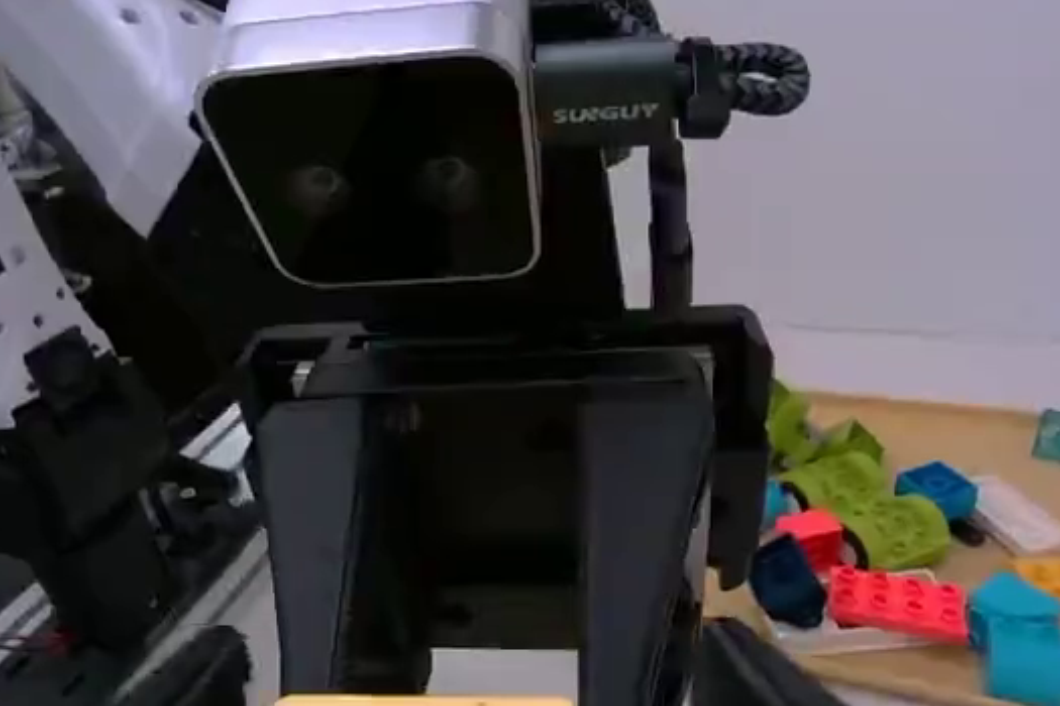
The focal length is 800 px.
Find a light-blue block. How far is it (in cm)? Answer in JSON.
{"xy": [1028, 664], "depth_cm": 37.0}
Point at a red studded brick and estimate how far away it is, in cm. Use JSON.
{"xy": [895, 602], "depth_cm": 41.1}
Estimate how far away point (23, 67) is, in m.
0.239
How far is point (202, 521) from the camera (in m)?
0.505
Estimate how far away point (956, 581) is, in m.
0.448
